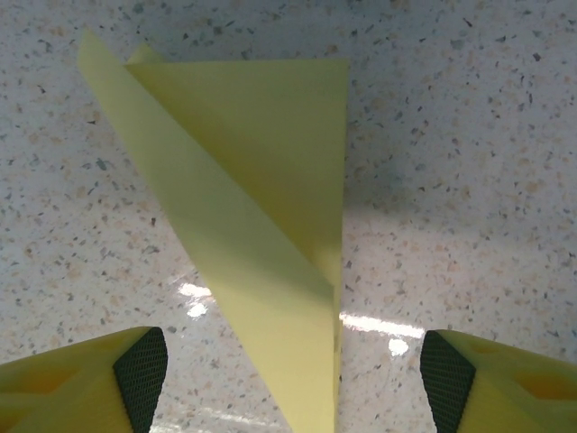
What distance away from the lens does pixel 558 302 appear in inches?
5.51

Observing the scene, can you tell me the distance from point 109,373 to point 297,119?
9.7 cm

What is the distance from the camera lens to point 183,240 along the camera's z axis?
14.2 cm

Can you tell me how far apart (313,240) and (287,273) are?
0.017 metres

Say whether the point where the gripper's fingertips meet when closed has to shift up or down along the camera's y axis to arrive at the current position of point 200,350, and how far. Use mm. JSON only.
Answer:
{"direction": "down", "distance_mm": 25}

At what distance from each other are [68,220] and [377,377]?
14.6cm

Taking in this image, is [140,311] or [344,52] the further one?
[140,311]

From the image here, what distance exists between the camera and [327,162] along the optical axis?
131 millimetres

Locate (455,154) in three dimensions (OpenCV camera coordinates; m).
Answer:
(0.062, -0.023, 0.129)

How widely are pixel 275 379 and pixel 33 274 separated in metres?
0.114

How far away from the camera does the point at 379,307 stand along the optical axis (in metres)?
0.144

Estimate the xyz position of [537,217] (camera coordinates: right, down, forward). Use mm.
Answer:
(95, 1, 132)

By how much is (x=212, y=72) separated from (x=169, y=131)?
0.027 meters

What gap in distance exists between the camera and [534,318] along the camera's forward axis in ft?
0.466

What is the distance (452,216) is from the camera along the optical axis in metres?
0.134

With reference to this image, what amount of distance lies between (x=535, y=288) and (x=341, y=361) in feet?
0.277

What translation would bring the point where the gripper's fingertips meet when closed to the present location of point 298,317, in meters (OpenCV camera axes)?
(0.003, 0.007, 0.050)

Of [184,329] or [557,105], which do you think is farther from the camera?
[184,329]

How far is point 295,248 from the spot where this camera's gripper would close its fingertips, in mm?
49

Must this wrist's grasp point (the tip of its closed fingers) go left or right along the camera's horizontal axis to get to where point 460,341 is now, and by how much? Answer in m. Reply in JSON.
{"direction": "right", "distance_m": 0.038}

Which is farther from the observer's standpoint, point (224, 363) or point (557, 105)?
point (224, 363)

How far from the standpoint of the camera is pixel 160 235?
0.142 metres

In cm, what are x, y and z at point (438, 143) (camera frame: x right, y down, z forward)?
(5.5, -2.6, 12.8)

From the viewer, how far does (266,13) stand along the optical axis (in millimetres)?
121

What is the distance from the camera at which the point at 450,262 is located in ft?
0.454
